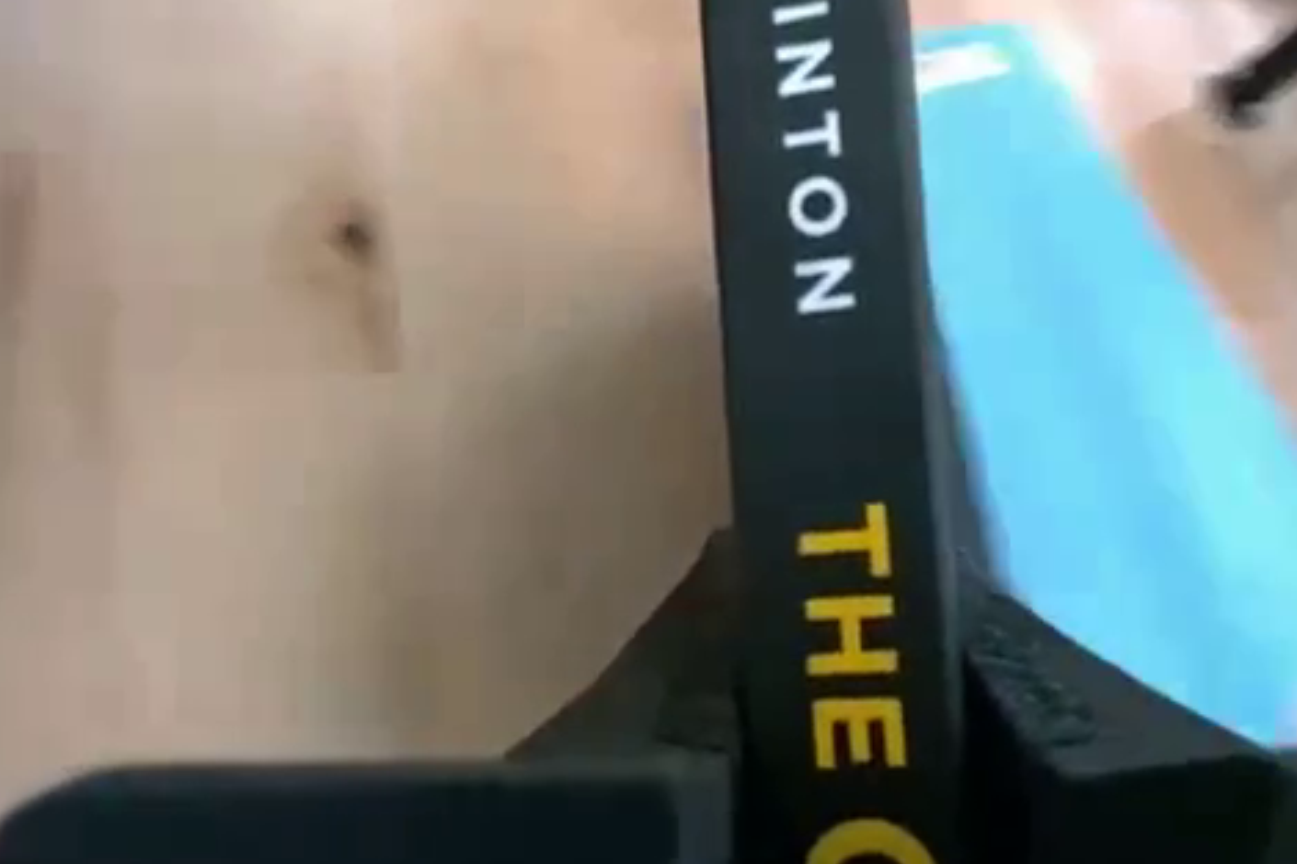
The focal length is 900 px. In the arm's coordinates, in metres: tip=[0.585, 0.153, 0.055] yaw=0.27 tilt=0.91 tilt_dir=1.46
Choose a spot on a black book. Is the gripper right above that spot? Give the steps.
Black book: at (851, 644)
Where the gripper would land: (646, 668)
Gap right in the picture ≈ -0.022 m (measured in the arm's xy plane; from this camera angle, the point appears right of the landing spot)
Gap up in the picture ≈ -0.019 m (measured in the arm's xy plane; from this camera angle, the point appears above the landing spot)
Picture right, in the arm's axes = (cos(yaw), sin(yaw)) = (cos(0.27), sin(0.27)) = (0.964, 0.267)
Picture up, in the arm's axes = (-sin(yaw), cos(yaw)) = (-0.267, 0.964)
Move = gap right * picture right + gap up * picture up = -0.022 * (0.964, 0.267) + (-0.019) * (-0.267, 0.964) = (-0.016, -0.024) m
Goal = tip + move = (0.585, 0.153) + (-0.016, -0.024) = (0.569, 0.129) m
Distance to move = sqrt((-0.016)^2 + (-0.024)^2) = 0.029 m
Lined up (within 0.02 m)? 0.029 >= 0.02, so no
